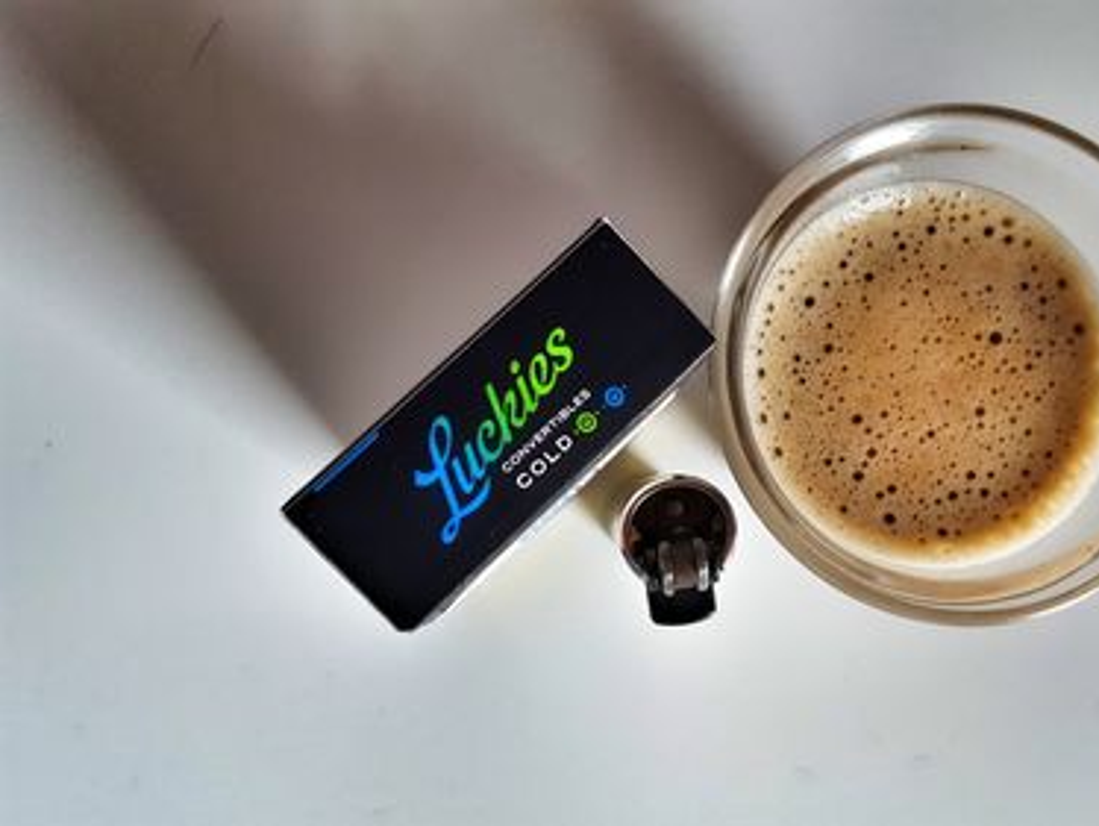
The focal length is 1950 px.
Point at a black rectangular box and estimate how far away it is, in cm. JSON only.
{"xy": [501, 430], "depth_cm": 31.6}
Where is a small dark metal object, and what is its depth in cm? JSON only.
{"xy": [677, 545], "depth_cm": 33.5}
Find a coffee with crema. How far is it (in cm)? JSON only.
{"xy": [930, 371], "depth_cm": 34.7}
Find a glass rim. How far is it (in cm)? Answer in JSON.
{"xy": [730, 386], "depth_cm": 33.3}
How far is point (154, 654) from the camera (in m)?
0.350
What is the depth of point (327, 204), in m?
0.349
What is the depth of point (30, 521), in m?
0.349
